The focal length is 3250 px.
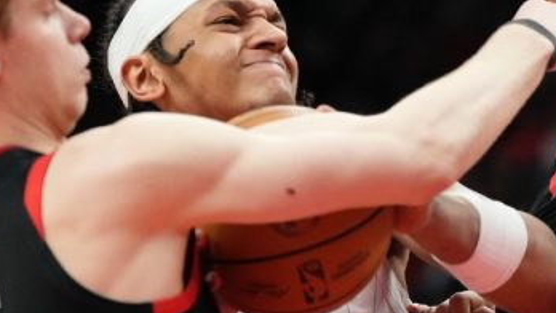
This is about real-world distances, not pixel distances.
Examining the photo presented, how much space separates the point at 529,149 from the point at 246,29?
26.8m

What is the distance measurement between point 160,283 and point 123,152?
310 mm

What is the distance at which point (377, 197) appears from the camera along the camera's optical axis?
660 cm

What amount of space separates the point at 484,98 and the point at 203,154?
849 millimetres

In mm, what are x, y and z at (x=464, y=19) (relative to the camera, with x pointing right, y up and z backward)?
(2359, 1732, -41205)

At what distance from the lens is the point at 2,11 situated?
22.3 ft

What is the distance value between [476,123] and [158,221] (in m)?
0.82

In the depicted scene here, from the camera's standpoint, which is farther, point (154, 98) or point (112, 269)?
point (154, 98)

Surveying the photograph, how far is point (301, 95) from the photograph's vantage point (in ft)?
32.9

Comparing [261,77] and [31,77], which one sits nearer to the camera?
[31,77]

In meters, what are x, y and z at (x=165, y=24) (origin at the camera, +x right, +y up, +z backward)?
(-0.30, 0.35, -8.74)

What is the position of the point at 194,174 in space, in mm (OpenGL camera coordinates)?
(-162, -35, -6280)

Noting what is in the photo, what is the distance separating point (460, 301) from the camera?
346 inches

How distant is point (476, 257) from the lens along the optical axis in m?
7.58

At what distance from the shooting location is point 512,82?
7017 millimetres

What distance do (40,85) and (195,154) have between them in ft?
2.57

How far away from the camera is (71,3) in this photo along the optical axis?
149ft

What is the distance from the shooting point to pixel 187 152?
6281 millimetres

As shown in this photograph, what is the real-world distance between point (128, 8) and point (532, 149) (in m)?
26.1

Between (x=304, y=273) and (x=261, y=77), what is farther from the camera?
(x=261, y=77)

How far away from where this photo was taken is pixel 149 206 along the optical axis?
6286 mm
